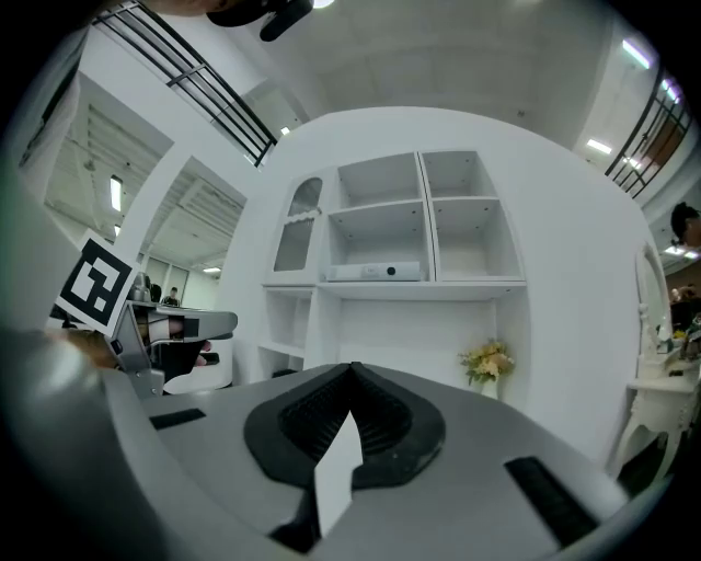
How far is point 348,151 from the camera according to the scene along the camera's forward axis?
1150 mm

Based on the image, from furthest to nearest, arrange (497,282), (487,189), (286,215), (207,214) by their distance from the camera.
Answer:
(207,214) > (286,215) > (487,189) > (497,282)

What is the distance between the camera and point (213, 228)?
8.238ft

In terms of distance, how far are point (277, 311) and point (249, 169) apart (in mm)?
1855

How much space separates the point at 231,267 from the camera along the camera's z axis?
1262 mm

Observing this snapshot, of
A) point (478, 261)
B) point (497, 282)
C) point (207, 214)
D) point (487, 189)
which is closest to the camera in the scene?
point (497, 282)

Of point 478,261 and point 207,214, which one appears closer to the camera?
point 478,261

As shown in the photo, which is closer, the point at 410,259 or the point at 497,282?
the point at 497,282

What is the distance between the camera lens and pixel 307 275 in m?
0.60

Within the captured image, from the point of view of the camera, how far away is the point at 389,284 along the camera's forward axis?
50.0cm

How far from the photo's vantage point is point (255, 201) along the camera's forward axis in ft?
4.78

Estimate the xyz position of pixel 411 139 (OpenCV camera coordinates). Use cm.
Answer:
(44.7, -106.8, 97.7)

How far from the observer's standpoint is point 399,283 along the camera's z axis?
19.27 inches

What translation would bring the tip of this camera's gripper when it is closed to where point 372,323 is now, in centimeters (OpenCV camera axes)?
(10.2, 13.0, 61.0)

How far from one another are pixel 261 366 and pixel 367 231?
0.78 metres

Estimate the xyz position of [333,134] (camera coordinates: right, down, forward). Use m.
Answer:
(-0.183, -1.514, 1.360)

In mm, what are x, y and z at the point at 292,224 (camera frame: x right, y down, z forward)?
(-273, -272, 729)

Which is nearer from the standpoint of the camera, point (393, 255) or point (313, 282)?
point (313, 282)

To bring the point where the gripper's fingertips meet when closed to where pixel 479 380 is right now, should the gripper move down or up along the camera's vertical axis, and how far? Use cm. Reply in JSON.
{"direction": "down", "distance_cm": 28.1}

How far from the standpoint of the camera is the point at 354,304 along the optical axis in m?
0.77

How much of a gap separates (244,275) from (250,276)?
0.265 ft

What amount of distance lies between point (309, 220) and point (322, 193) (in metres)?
0.15

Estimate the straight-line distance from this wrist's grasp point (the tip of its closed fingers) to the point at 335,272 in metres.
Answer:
0.48

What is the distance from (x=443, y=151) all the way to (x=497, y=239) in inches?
17.87

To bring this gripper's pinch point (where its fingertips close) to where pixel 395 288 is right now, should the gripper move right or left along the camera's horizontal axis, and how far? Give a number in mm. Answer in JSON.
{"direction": "right", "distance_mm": 150}

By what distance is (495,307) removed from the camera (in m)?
0.55

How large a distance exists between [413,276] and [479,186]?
0.58 m
